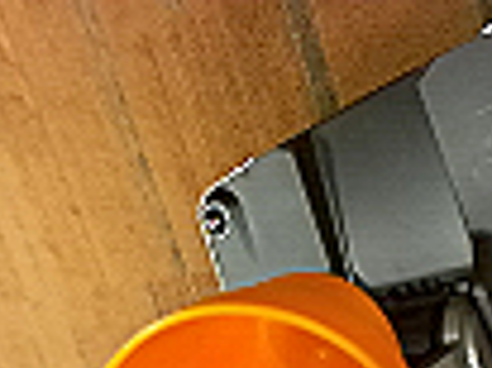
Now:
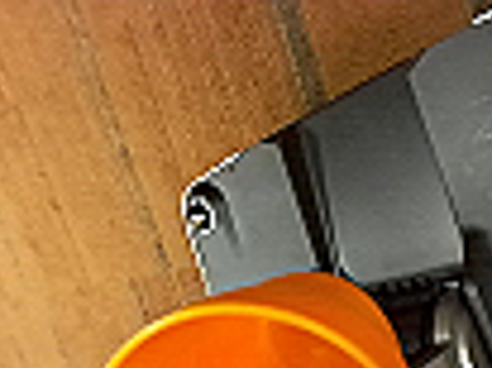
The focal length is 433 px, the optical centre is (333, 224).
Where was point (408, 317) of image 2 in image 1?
[418, 318]
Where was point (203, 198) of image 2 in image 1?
[218, 202]
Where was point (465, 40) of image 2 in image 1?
[474, 50]
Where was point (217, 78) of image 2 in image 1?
[231, 86]
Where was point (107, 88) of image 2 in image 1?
[126, 96]
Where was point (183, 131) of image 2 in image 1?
[198, 136]
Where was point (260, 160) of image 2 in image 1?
[274, 165]
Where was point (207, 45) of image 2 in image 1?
[222, 54]
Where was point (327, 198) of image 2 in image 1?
[341, 207]
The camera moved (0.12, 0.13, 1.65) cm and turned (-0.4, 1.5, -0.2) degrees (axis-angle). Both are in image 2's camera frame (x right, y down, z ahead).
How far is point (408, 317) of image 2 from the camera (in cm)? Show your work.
In image 1: (418, 318)
Lens distortion: small
Corrected for the turn = (418, 318) rotated by (0.4, -1.5, 0.2) degrees = (406, 315)
Disparity in x = 406 - 408 = -2 px, too small to triangulate
Depth by eye ≈ 42.5 cm
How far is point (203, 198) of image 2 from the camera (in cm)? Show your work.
In image 1: (218, 202)
Lens distortion: small
Corrected for the turn = (218, 202) rotated by (0.4, -1.5, 0.2) degrees = (206, 198)
Disparity in x = 206 - 203 = 3 px, too small to triangulate
Depth by eye ≈ 62.7 cm
